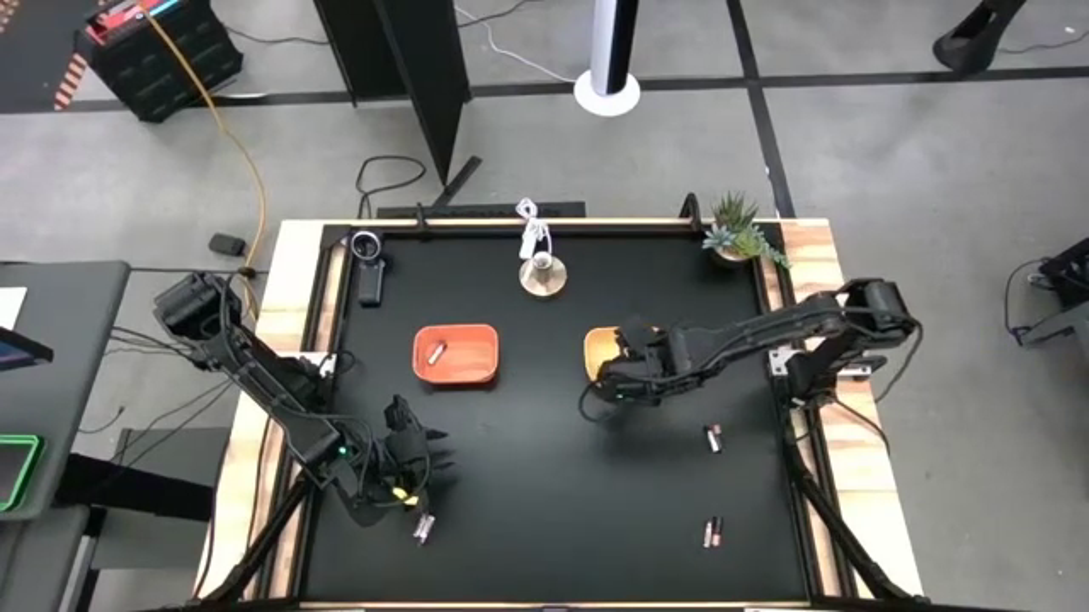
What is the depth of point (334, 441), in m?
0.760
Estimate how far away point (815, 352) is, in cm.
85.7
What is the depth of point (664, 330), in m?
0.934
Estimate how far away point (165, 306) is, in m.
0.676
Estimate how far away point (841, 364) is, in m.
0.818
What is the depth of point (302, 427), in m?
0.739
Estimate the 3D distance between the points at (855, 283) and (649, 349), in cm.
28.1
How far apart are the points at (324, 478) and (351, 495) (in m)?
0.063
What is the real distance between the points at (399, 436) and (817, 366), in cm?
66.5
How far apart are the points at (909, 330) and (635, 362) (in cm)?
34.8
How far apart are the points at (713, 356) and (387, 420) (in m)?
0.540
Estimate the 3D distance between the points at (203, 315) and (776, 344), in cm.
74.4
